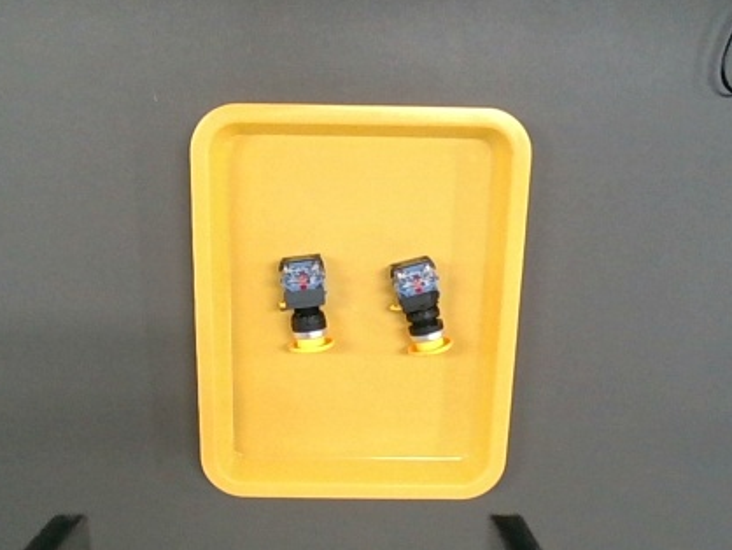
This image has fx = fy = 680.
Does the width of the yellow tray exceed 20 centimeters? -> yes
